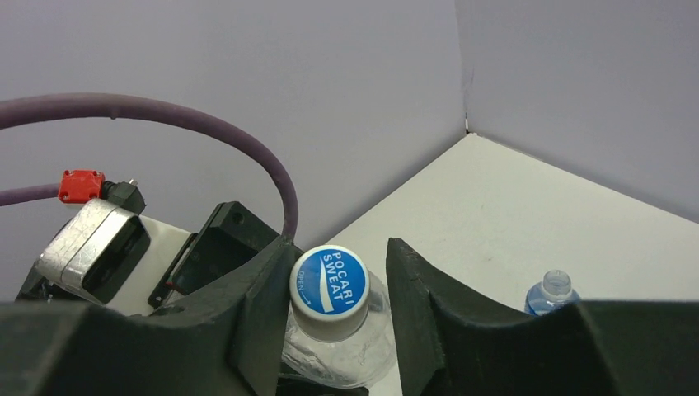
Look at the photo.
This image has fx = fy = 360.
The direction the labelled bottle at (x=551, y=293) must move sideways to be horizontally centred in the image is left.
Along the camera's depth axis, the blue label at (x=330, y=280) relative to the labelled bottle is closer.
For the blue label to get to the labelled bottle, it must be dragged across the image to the right.
